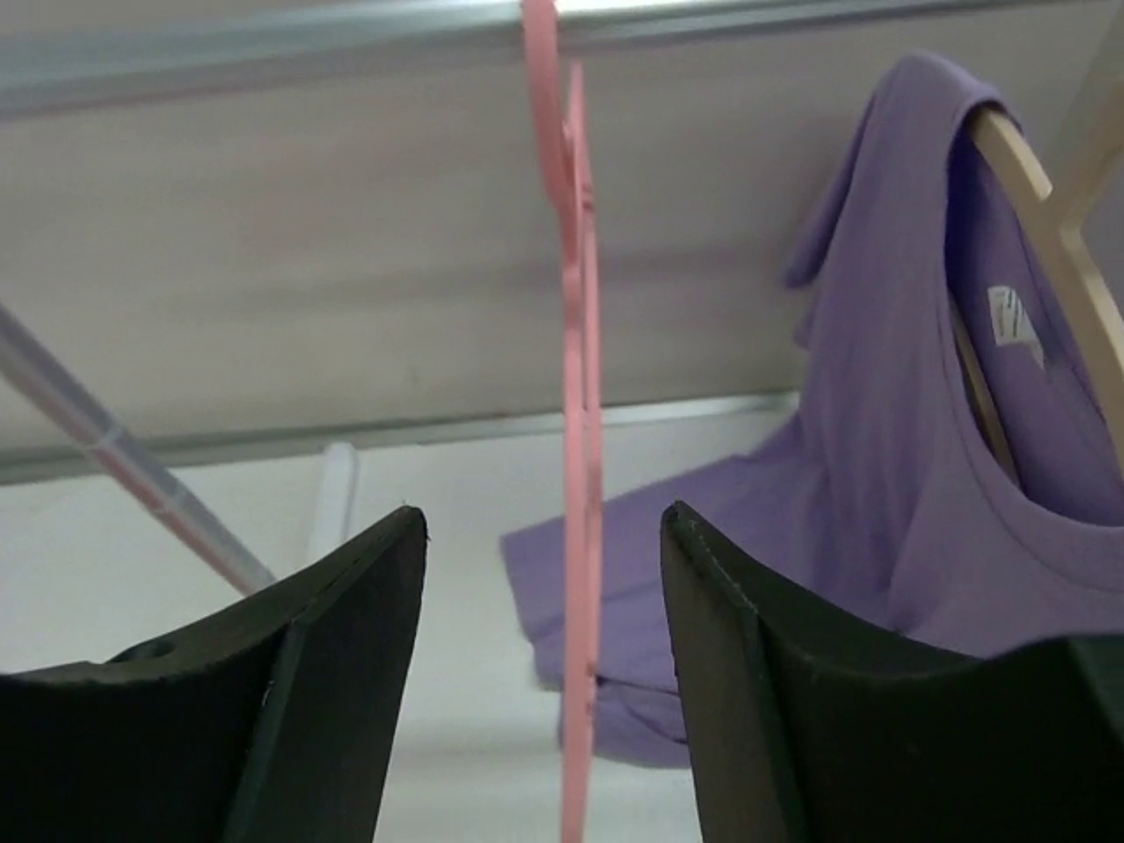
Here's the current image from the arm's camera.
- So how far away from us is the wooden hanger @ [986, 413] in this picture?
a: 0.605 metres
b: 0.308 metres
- b: 0.308 metres
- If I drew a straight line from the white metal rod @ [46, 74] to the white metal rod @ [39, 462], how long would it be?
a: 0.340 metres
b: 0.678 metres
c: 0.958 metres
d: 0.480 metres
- b: 0.678 metres
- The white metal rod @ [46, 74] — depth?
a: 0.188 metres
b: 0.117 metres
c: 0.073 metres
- a: 0.188 metres
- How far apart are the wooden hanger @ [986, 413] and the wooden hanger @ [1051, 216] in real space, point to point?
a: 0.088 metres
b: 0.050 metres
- a: 0.088 metres
